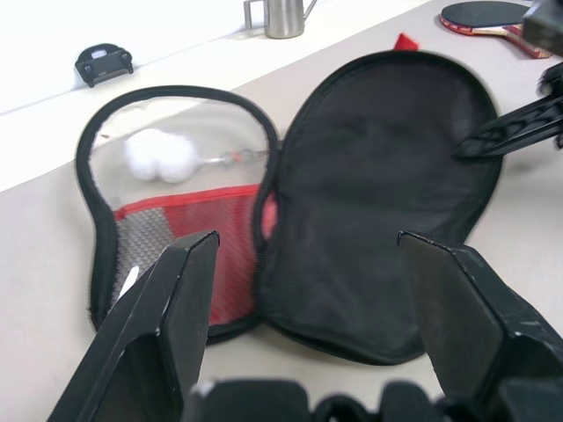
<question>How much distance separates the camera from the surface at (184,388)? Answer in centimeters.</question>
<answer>~6.7 centimeters.</answer>
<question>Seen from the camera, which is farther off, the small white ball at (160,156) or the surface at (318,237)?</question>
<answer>The small white ball at (160,156).</answer>
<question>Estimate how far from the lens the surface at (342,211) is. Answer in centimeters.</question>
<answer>~26.2 centimeters.</answer>
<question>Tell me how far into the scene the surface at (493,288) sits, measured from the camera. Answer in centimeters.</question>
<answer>~6.7 centimeters.</answer>
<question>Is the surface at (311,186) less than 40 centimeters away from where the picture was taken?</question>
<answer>Yes.</answer>
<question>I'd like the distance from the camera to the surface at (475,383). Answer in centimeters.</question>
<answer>~6.7 centimeters.</answer>
